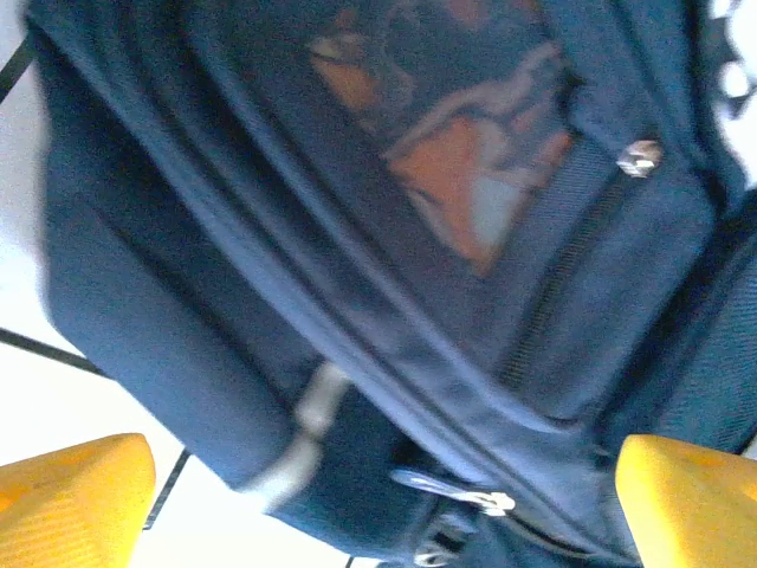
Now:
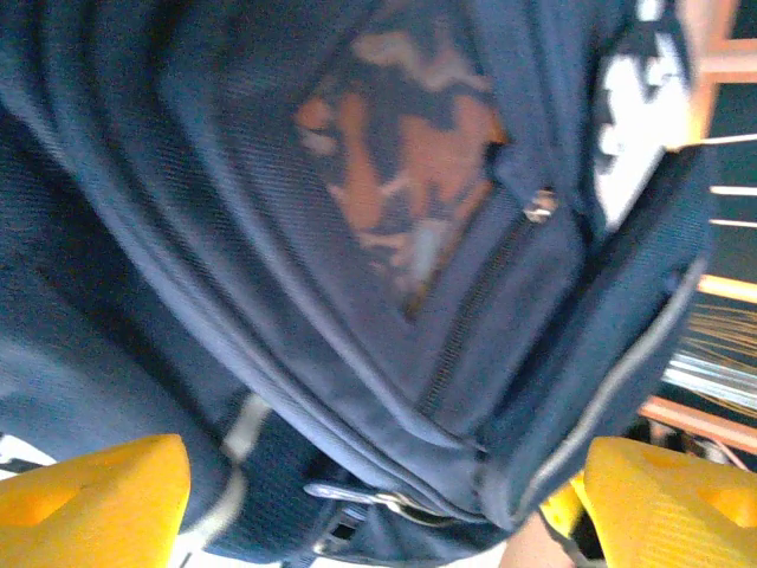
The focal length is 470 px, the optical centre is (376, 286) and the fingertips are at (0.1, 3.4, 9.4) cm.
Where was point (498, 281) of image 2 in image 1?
[595, 243]
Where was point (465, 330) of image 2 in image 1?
[555, 298]
